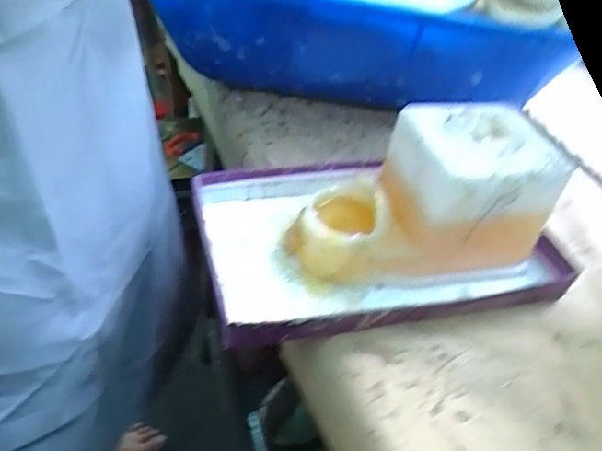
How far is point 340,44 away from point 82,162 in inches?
12.53

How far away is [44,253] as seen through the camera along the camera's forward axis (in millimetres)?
363

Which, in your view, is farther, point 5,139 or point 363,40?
point 363,40

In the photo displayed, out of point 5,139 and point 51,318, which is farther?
point 51,318

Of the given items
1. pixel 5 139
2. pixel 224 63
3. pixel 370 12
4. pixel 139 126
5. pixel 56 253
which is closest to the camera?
pixel 5 139

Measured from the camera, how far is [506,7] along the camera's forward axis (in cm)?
58.0

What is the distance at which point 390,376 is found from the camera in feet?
1.324

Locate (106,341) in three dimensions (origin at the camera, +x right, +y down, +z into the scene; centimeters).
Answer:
(-16.9, 10.0, 47.2)

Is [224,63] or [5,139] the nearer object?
[5,139]

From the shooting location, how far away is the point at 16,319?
0.362 metres

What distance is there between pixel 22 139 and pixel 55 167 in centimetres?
4.3

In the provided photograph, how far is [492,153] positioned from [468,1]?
26.0 cm

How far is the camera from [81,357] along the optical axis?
44.0 cm

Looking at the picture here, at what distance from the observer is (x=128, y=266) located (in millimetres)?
477

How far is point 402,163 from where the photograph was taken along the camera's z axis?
45.5 cm

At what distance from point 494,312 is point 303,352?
0.542ft

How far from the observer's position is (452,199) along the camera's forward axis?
415 mm

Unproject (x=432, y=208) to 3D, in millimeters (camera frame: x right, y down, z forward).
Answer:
(104, -13, 430)

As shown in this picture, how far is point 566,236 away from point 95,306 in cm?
44.0

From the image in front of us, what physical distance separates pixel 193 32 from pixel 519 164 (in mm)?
393

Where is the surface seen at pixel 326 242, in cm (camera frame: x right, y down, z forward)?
(2.1, 1.4, 44.2)

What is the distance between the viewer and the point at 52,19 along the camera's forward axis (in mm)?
302

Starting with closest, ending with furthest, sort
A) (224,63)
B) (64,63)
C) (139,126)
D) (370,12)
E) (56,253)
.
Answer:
1. (64,63)
2. (56,253)
3. (139,126)
4. (370,12)
5. (224,63)
